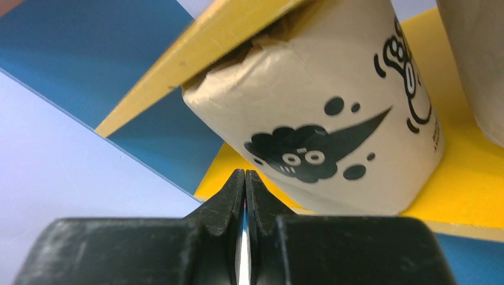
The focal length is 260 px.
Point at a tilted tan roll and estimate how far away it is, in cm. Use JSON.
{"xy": [333, 119], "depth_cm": 9.7}
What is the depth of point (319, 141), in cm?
10.3
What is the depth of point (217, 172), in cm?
31.8
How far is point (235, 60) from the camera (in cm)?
9.5
